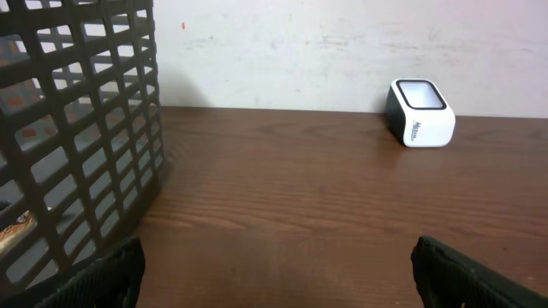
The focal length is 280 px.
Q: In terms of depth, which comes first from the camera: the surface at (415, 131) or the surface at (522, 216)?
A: Should be the surface at (522, 216).
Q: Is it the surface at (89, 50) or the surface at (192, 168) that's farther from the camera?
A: The surface at (192, 168).
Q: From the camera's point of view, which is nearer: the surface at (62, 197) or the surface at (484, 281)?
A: The surface at (484, 281) sits closer.
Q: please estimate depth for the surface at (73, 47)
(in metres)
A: Maybe 0.180 m.
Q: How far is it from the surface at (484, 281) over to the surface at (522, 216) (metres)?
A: approx 0.391 m
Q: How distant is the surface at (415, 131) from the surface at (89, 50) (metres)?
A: I get 0.462 m.
